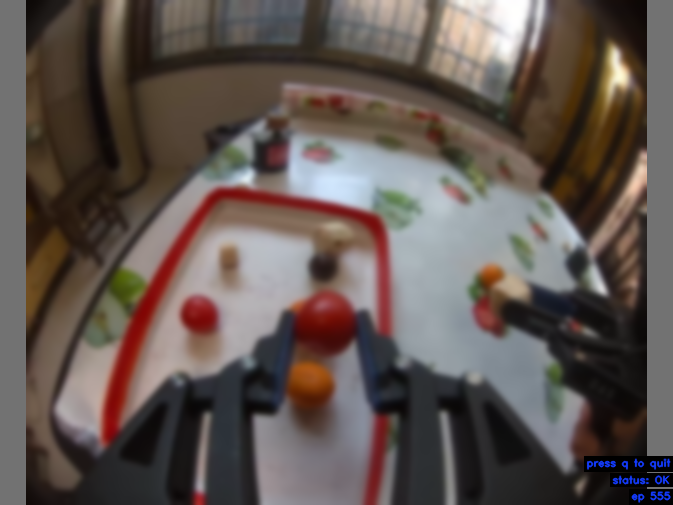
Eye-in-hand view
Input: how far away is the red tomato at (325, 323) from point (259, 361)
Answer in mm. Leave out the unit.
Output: 37
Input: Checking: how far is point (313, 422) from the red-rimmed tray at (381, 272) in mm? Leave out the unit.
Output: 151
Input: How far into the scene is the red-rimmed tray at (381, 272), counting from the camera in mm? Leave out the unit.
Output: 229
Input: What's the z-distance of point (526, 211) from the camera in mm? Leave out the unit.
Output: 439
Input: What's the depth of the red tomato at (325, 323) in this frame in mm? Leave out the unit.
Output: 106
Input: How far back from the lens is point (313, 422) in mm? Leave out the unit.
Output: 148
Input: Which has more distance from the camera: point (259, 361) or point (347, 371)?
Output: point (347, 371)
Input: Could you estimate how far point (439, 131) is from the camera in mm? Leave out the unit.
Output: 537
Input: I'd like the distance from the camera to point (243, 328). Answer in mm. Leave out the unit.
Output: 190
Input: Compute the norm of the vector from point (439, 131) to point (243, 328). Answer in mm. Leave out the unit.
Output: 655
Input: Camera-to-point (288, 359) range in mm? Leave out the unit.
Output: 93
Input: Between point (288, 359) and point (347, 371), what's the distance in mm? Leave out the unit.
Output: 106
